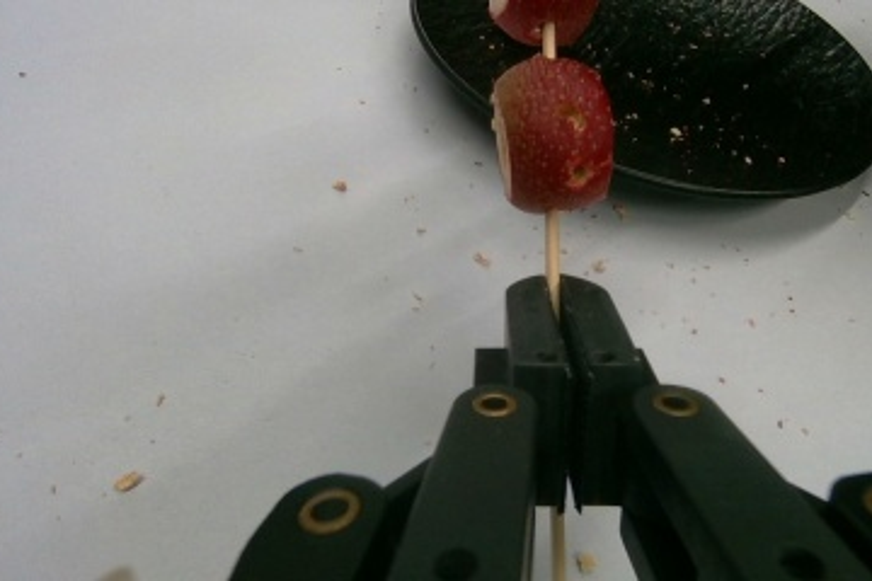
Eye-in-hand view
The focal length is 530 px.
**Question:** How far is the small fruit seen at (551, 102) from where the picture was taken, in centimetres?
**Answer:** approx. 9.2 cm

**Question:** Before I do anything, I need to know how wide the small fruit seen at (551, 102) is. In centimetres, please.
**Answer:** approx. 2.1 cm

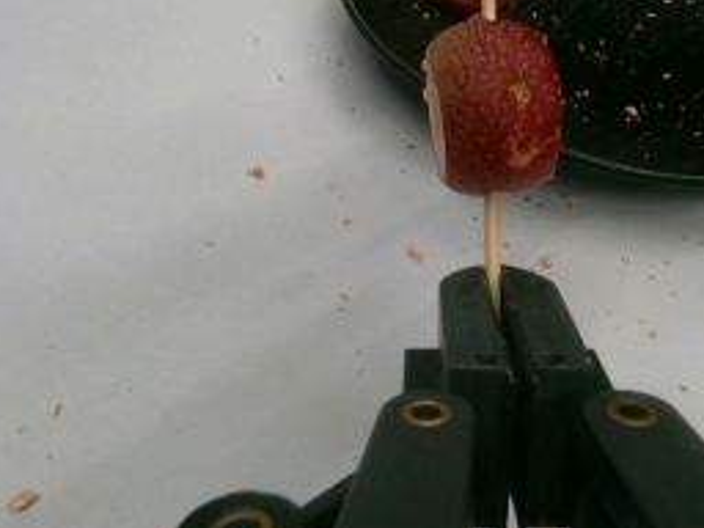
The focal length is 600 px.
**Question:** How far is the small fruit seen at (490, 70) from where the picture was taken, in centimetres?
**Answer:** approx. 9.2 cm

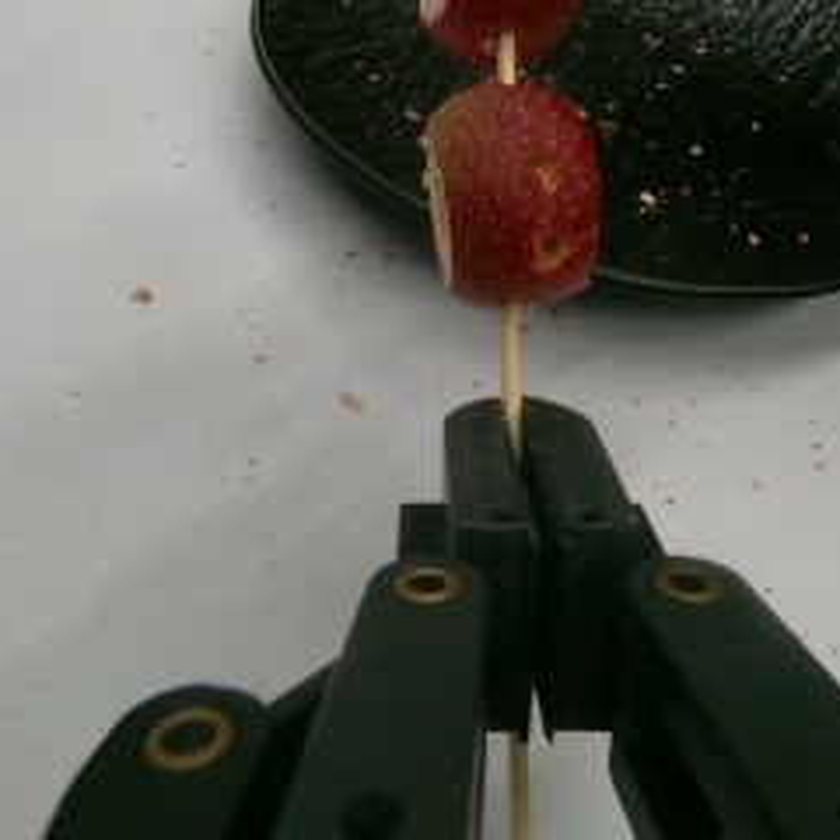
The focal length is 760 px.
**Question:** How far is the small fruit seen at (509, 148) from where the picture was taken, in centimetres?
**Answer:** approx. 9.2 cm

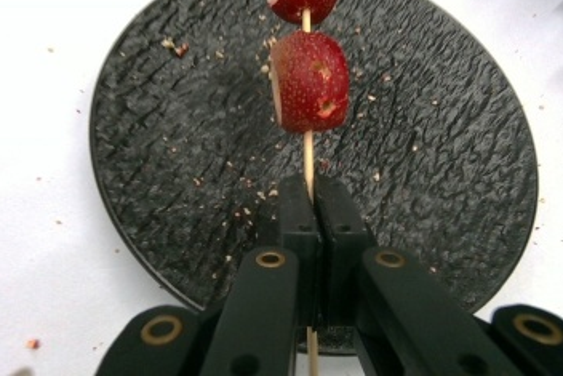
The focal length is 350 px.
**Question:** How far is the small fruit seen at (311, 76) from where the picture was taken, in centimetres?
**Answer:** approx. 9.4 cm

